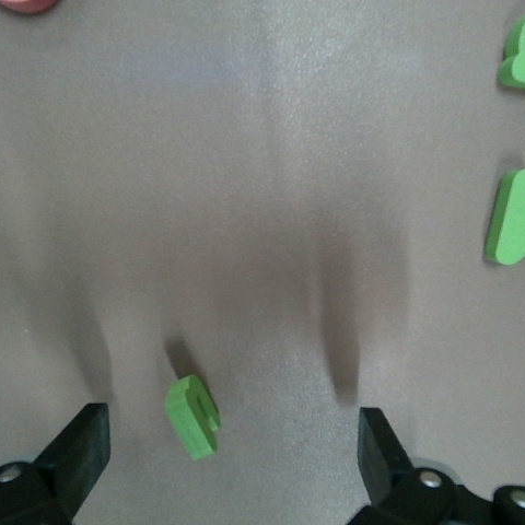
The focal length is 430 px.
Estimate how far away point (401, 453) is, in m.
0.118
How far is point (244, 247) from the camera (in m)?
0.147
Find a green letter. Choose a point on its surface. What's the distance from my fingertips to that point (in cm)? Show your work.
Where the fingertips would meet: pixel (234, 427), depth ≈ 16.4 cm
Green letter: pixel (190, 409), depth ≈ 13.8 cm
Ahead = object depth - fingertip depth = 13.8 - 16.4 = -2.6 cm
Right of the fingertips ≈ -1.3 cm
Down from the fingertips ≈ -1.6 cm
Straight-line distance = √(ahead² + right² + down²) = √((-2.6)² + (-1.3)² + (-1.6)²) = 3.3 cm
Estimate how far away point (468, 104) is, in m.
0.139
